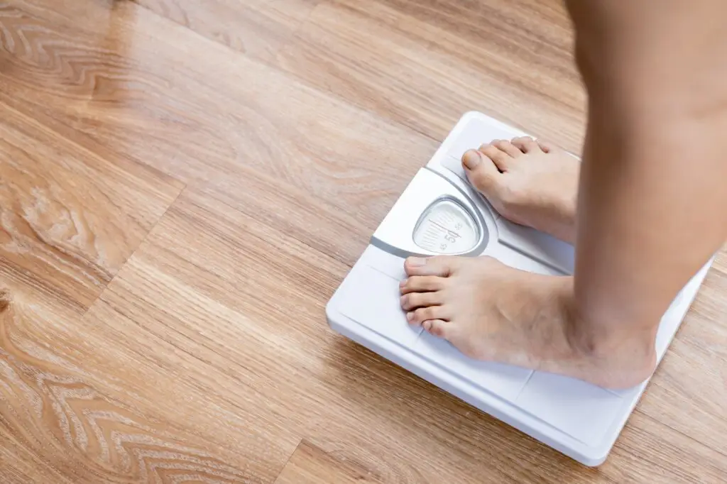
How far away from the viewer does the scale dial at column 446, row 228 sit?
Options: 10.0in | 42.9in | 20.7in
42.9in
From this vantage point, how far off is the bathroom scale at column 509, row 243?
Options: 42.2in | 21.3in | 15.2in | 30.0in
42.2in
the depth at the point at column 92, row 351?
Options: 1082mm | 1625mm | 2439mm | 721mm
1082mm
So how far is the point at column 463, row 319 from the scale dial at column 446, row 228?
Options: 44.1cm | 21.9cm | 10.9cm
10.9cm
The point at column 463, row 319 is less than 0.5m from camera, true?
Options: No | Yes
No
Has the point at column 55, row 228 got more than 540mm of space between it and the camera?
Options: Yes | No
Yes
